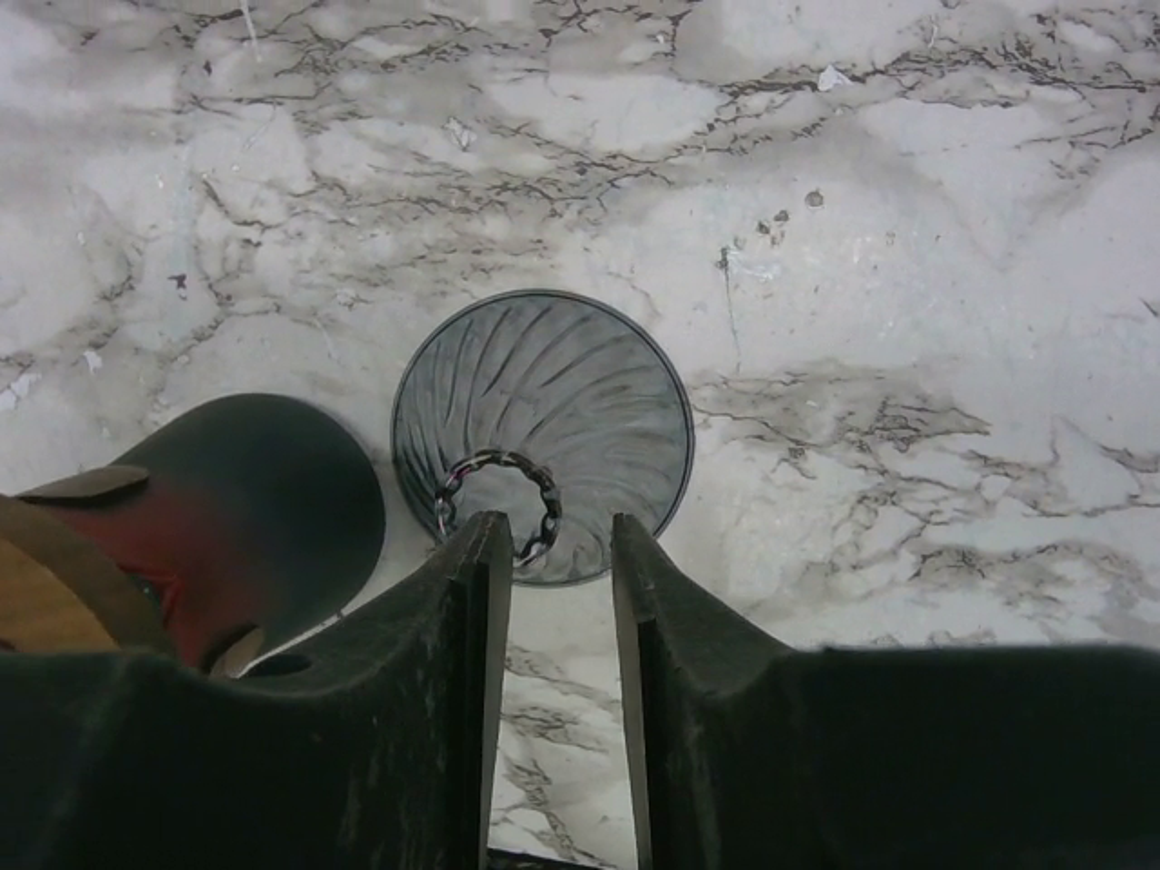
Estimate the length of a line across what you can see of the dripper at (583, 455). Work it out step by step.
True span ≈ 11.0 cm
Endpoints: (412, 360), (678, 508)
Span in pixels = √((678 − 412)² + (508 − 360)²) = 304 px
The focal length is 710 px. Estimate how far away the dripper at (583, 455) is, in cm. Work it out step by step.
Depth = focal length × true span / span in pixels = 710 × 11.0 / 304 = 25.7 cm
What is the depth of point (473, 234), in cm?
24.6
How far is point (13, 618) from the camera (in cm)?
12.3
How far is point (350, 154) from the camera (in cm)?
24.3
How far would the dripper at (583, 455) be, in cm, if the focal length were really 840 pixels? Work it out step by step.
Depth = focal length × true span / span in pixels = 840 × 11.0 / 304 = 30.4 cm
